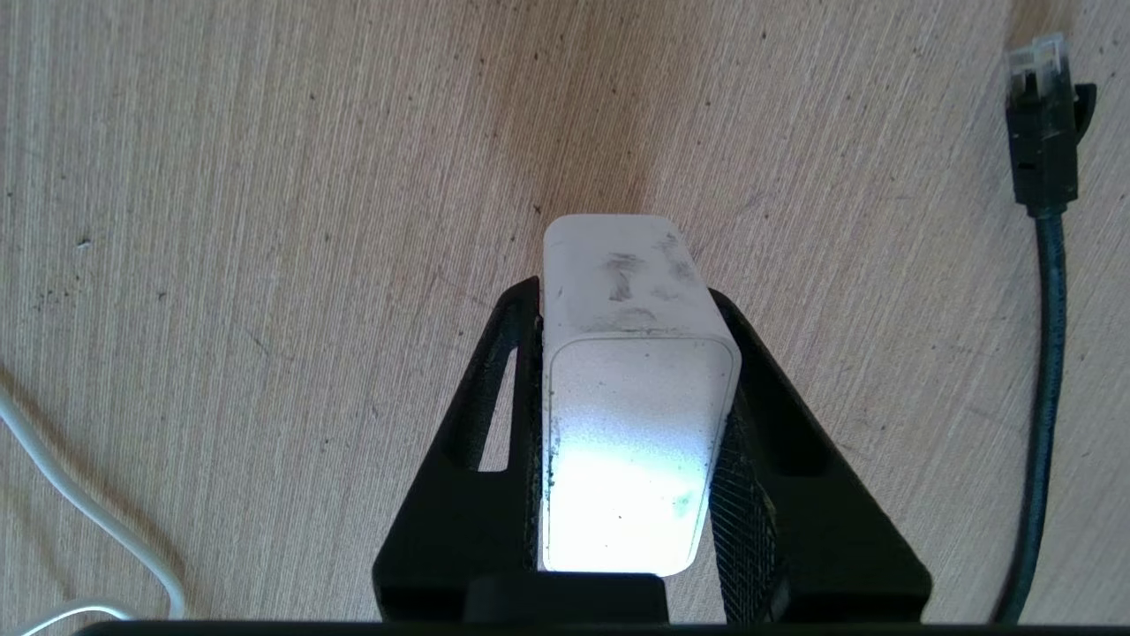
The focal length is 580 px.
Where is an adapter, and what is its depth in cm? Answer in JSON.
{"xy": [631, 389], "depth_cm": 9.4}
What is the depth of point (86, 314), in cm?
14.2
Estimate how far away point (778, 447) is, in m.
0.09
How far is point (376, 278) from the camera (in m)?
0.15
